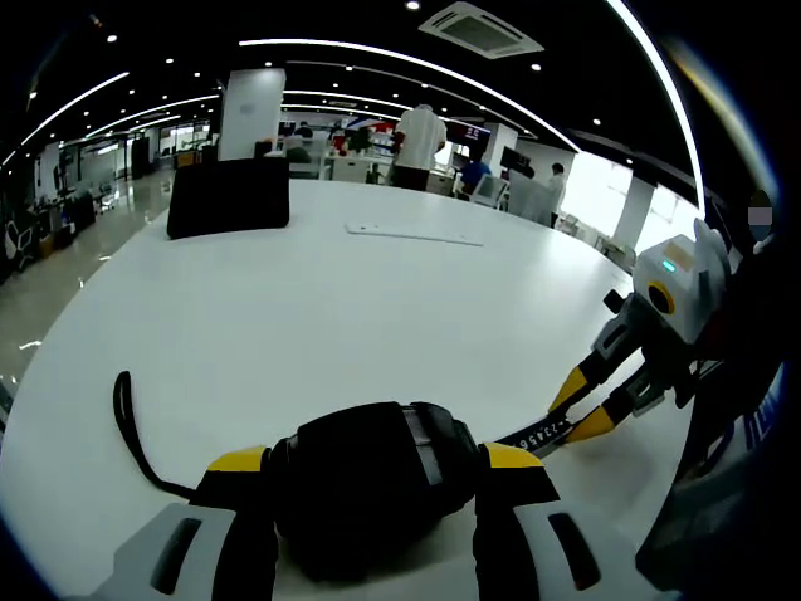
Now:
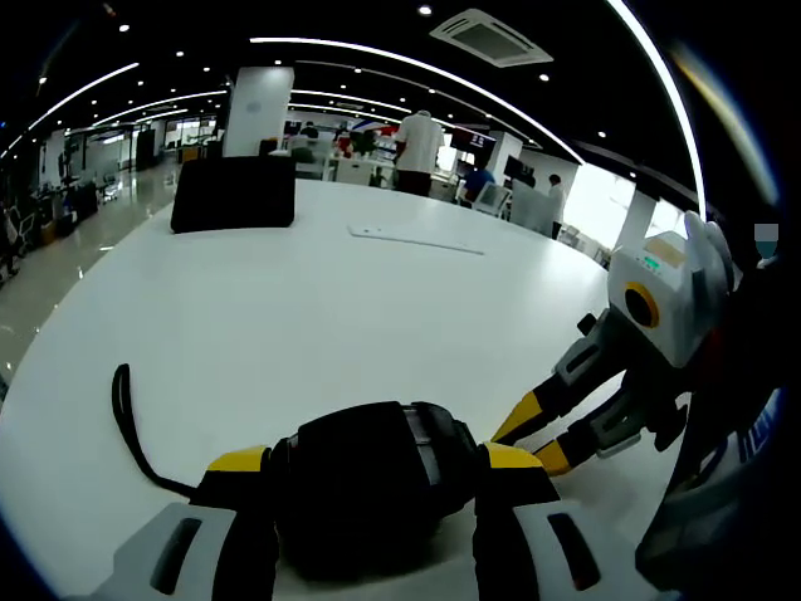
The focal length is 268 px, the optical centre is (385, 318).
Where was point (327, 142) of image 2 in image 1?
[322, 141]
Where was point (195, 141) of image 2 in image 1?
[190, 146]
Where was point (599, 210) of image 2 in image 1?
[597, 198]
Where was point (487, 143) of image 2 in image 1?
[482, 135]
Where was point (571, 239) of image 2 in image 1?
[570, 227]
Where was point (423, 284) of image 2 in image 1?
[423, 279]
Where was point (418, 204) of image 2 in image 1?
[415, 199]
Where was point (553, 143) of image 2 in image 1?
[549, 133]
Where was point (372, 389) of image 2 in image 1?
[375, 386]
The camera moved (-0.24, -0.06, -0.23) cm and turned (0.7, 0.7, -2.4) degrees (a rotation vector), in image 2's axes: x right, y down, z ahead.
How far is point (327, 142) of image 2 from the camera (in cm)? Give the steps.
Match in image 1: (322, 141)
Lens distortion: too large to triangulate
Depth ≈ 241.4 cm
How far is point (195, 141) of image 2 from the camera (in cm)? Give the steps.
Match in image 1: (190, 146)
Lens distortion: too large to triangulate
Depth ≈ 357.9 cm
